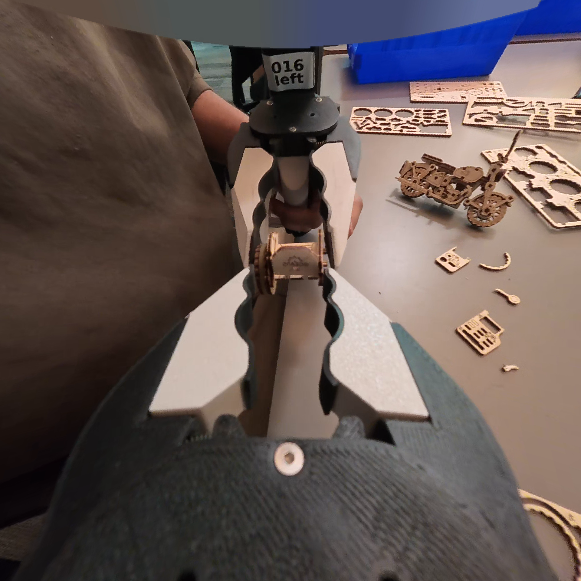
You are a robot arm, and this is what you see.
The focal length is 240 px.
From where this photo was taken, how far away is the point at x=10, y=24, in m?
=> 0.123 m.
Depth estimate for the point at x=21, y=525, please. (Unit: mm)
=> 190 mm.
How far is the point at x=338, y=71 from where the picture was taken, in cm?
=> 57.3 cm.
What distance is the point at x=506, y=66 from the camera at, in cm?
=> 52.1 cm.
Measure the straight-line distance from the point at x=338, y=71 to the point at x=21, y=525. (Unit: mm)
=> 859 mm.
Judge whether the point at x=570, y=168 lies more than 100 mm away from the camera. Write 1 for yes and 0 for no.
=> 1
